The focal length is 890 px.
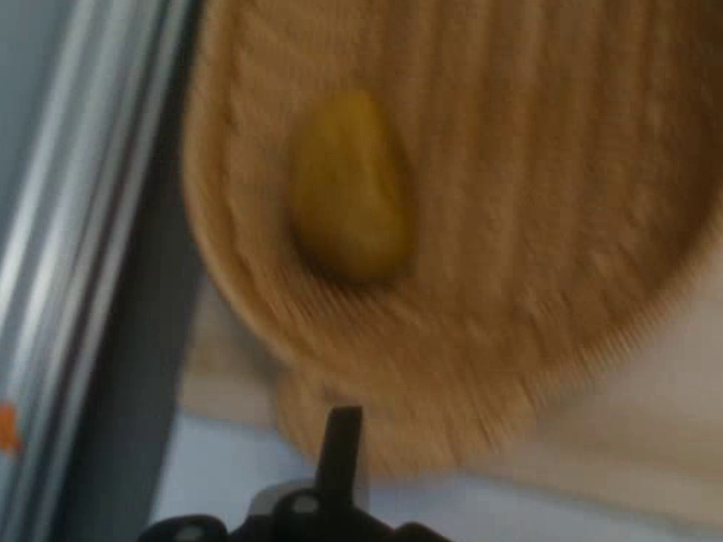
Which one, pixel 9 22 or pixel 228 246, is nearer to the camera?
pixel 228 246

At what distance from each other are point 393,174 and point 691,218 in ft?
0.447

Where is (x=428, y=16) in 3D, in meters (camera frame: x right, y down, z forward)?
(0.036, -0.136, 0.476)

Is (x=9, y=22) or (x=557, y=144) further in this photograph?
(x=9, y=22)

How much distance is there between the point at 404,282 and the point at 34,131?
33.1 centimetres

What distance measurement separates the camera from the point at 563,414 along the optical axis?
0.407 metres

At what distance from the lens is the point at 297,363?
1.344 ft

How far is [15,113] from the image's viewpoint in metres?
0.627

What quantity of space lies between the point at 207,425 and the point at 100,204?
242mm

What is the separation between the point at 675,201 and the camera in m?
0.402

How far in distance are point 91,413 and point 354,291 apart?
0.303 metres

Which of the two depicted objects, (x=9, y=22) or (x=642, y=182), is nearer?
(x=642, y=182)

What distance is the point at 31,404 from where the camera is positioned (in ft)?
1.998

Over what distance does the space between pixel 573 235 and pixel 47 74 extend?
0.407m

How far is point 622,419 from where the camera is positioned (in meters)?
0.397

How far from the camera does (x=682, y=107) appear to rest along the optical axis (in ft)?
1.351

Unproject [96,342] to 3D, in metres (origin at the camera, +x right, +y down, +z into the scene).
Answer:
(-0.188, 0.051, 0.642)

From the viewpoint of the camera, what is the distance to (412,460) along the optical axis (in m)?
0.383

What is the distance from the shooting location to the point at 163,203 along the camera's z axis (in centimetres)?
68.1

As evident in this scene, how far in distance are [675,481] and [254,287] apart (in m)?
0.211

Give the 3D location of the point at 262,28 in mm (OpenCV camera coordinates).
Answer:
(-52, -128, 474)
